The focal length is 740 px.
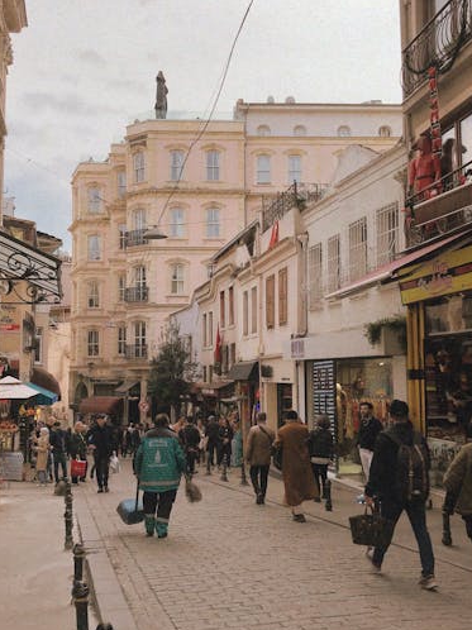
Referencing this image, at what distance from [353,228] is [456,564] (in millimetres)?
10264

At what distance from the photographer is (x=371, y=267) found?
16226 mm

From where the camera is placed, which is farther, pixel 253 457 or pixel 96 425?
pixel 96 425

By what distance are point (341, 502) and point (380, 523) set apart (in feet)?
21.0

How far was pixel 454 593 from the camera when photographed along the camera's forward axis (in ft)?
23.2

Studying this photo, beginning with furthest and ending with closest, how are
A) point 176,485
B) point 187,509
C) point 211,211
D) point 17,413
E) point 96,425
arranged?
point 211,211 > point 17,413 > point 96,425 > point 187,509 > point 176,485

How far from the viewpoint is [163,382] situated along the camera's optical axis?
1482 inches

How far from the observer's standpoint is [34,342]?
113ft

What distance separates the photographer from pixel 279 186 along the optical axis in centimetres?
5068

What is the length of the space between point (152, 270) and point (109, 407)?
32.8 ft

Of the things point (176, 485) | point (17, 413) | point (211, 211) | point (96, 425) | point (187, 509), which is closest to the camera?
point (176, 485)

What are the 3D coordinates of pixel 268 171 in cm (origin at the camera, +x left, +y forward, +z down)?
(-227, 5087, -992)

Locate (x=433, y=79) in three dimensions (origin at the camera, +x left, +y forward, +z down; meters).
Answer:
(-3.48, 13.00, -4.16)

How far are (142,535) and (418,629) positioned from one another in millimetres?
5516

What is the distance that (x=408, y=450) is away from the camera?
7407mm

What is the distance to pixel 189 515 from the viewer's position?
41.2 feet

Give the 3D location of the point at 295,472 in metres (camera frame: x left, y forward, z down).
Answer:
(-0.92, 11.43, 2.45)

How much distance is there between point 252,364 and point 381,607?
19.6 meters

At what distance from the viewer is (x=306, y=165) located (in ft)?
168

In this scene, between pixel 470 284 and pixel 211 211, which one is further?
pixel 211 211

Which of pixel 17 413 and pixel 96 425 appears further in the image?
pixel 17 413

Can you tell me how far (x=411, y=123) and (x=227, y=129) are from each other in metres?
37.0

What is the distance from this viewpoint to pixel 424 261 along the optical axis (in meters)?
12.7
